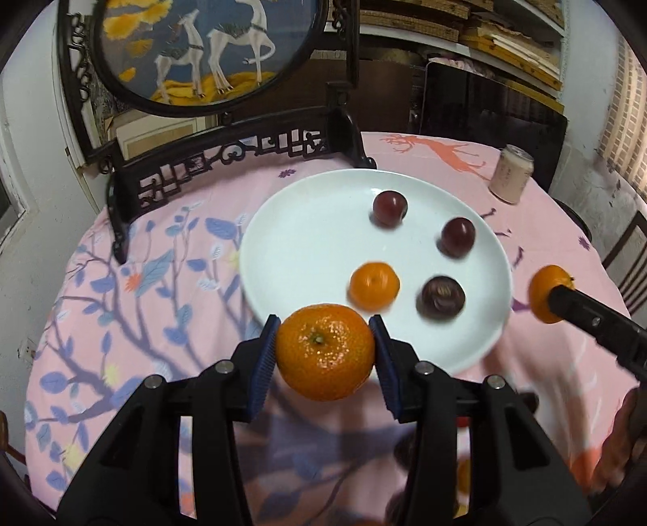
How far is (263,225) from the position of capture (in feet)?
0.770

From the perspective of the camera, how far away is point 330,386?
0.089 meters

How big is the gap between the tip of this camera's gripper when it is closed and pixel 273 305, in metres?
0.065

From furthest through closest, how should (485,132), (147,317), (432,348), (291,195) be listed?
(485,132) → (291,195) → (147,317) → (432,348)

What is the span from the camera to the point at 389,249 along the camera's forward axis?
9.81 inches

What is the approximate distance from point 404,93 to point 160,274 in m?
1.091

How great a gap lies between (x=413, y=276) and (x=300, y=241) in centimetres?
11.7

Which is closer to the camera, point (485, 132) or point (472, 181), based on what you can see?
point (472, 181)

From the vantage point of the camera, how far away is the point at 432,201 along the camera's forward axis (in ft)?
0.918

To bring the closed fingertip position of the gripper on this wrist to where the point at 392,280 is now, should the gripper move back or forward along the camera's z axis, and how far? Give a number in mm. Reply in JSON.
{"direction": "forward", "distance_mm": 52}

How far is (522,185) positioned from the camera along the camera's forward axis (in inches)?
11.77

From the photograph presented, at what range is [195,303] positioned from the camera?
0.669ft

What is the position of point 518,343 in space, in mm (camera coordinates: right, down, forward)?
(186, 83, 173)

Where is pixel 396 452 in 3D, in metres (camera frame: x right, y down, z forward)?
(0.050, 0.134, 0.125)

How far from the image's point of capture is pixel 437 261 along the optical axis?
237mm

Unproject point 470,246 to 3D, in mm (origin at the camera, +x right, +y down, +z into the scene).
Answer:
(149, -10, 221)

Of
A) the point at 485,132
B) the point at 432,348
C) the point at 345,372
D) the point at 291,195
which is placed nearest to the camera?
the point at 345,372

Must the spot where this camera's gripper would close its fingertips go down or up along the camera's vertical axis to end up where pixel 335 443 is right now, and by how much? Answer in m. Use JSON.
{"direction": "down", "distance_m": 0.090}

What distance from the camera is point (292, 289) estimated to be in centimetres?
20.9

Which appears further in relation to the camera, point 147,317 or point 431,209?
point 431,209

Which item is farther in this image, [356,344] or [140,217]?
[140,217]

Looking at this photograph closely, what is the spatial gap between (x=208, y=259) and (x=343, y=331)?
19.2cm

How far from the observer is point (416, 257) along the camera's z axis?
0.794 feet

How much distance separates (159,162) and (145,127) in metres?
0.941

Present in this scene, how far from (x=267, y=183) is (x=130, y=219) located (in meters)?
0.215

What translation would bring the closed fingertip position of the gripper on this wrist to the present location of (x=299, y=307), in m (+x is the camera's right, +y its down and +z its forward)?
(-0.019, 0.006, 0.066)

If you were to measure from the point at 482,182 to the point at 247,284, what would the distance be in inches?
16.70
